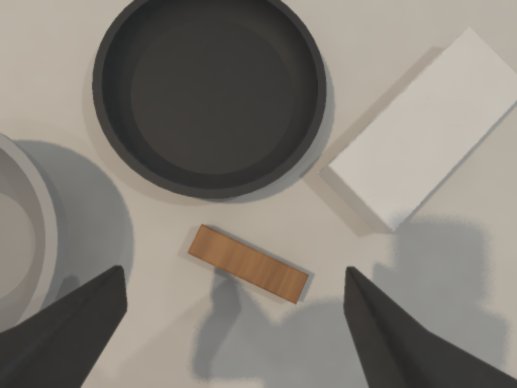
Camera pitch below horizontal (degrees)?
81
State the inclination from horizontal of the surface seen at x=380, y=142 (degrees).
0
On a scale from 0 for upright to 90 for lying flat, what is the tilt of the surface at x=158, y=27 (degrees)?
54
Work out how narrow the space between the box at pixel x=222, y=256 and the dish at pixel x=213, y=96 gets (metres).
0.011
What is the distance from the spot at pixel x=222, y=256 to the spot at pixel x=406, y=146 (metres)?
0.096
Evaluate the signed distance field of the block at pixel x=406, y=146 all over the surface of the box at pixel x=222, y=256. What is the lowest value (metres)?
0.039
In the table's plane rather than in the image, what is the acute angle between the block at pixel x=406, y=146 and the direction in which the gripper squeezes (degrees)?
44
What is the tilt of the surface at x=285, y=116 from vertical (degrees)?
89
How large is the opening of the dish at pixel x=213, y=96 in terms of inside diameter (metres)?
0.096
